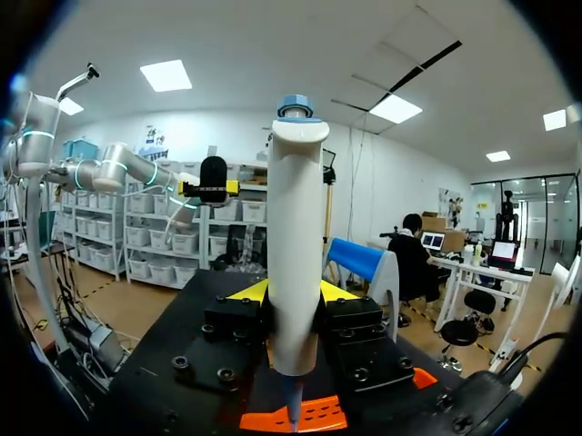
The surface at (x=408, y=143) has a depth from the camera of 3.23m.
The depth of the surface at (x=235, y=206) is 2.08m.
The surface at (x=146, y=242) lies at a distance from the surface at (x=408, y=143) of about 4.73m.
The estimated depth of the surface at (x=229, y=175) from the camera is 2.04m.
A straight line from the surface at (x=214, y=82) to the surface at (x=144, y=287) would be 2.72m long.
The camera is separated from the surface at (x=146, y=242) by 1.87m.
